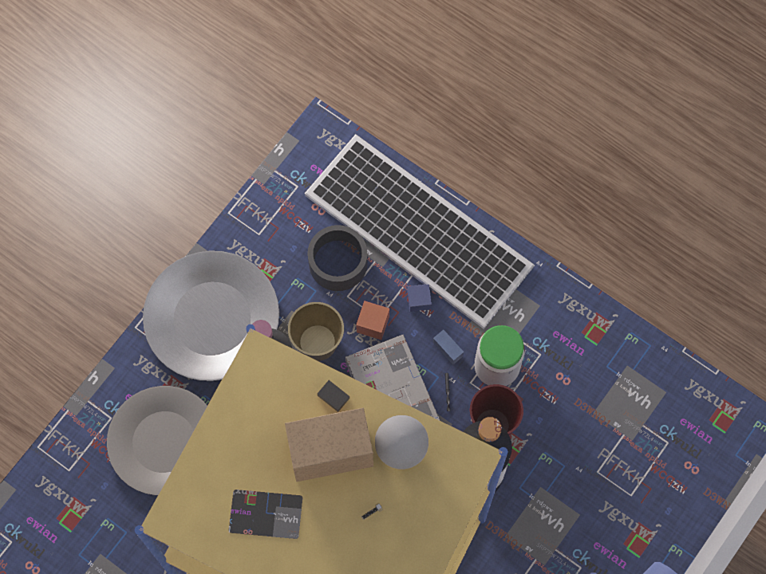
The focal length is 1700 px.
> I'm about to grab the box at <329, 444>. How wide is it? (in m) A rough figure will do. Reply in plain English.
A grasp on the box at <329, 444> requires a jaw opening of about 0.1 meters.
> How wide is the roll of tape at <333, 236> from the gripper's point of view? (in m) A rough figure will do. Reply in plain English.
The width across the roll of tape at <333, 236> works out to 0.1 meters.
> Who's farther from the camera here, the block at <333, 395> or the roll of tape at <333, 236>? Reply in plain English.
Comparing the roll of tape at <333, 236> and the block at <333, 395>, the more distant object is the roll of tape.
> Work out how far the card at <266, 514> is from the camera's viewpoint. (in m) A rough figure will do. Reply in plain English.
The distance from the camera to the card at <266, 514> is 2.1 meters.
